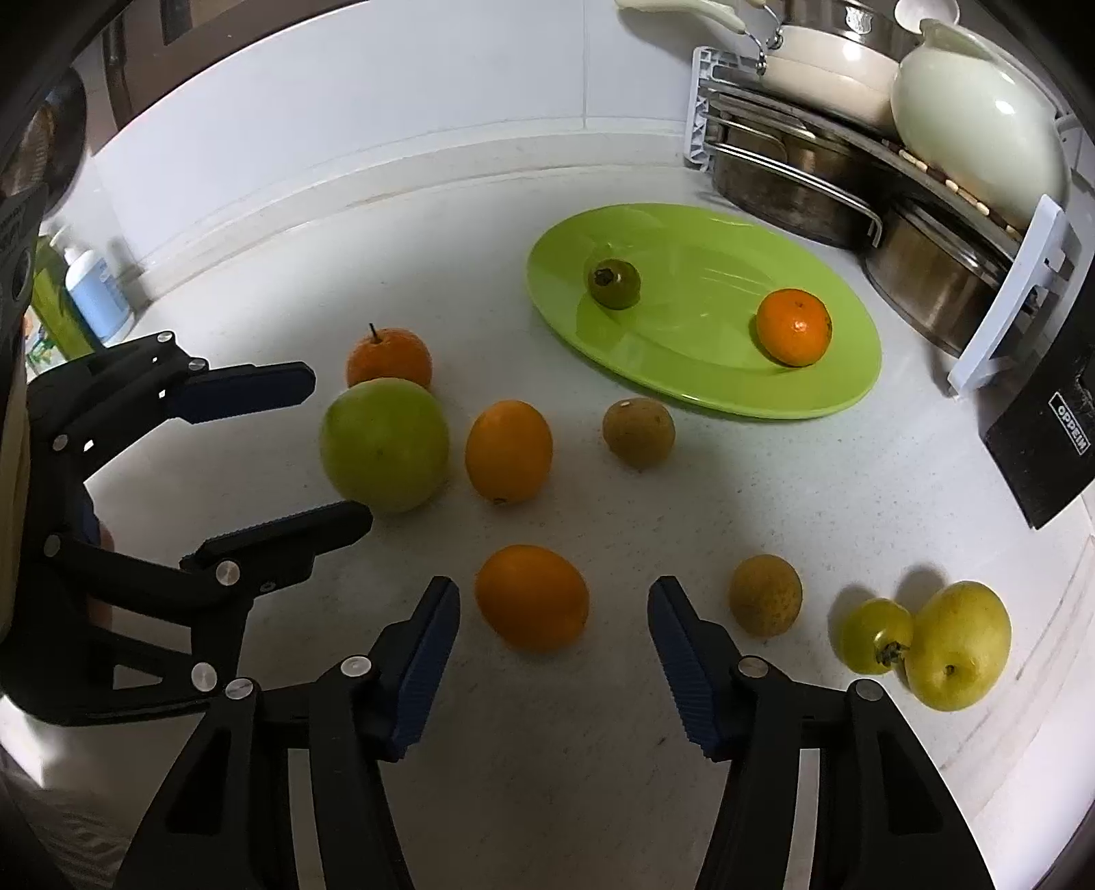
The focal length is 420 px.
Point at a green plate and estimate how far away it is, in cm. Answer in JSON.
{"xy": [686, 341], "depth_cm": 20.5}
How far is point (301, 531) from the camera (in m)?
0.10
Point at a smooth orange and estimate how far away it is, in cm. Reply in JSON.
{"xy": [507, 452], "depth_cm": 14.4}
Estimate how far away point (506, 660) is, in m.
0.13
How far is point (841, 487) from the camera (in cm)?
16.1
